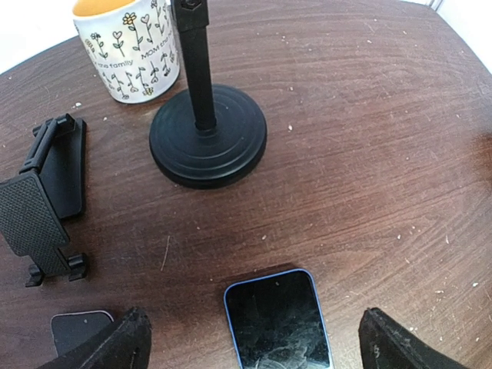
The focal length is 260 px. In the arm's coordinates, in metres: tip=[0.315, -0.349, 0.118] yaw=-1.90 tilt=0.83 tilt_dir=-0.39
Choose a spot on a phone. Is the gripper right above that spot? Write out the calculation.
Phone: pixel (274, 310)
Spot straight below the gripper: (246, 311)
Offset right in the picture ≈ 0.021 m
Offset up in the picture ≈ 0.001 m
Picture right, in the arm's axes = (cos(yaw), sin(yaw)) = (cos(-1.90), sin(-1.90)) = (-0.323, -0.946)
Picture up, in the arm's axes = (-sin(yaw), cos(yaw)) = (0.946, -0.323)
Move = offset right × picture right + offset up × picture up = 0.021 × (-0.323, -0.946) + 0.001 × (0.946, -0.323) = (-0.006, -0.020) m
Target = tip + move = (0.315, -0.349) + (-0.006, -0.020) = (0.309, -0.369) m
Distance to move = √((-0.006)² + (-0.020)²) = 0.021 m
Lined up (within 0.02 m)? 0.021 ≥ 0.02, so no
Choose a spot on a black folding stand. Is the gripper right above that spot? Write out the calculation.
Black folding stand: pixel (44, 195)
Spot straight below the gripper: (246, 311)
Offset right in the picture ≈ -0.154 m
Offset up in the picture ≈ 0.067 m
Picture right, in the arm's axes = (cos(yaw), sin(yaw)) = (cos(-1.90), sin(-1.90)) = (-0.323, -0.946)
Picture up, in the arm's axes = (-sin(yaw), cos(yaw)) = (0.946, -0.323)
Move = offset right × picture right + offset up × picture up = -0.154 × (-0.323, -0.946) + 0.067 × (0.946, -0.323) = (0.113, 0.124) m
Target = tip + move = (0.315, -0.349) + (0.113, 0.124) = (0.428, -0.225) m
Distance to move = √(0.113² + 0.124²) = 0.168 m
Lined up (within 0.02 m)? 0.168 ≥ 0.02, so no
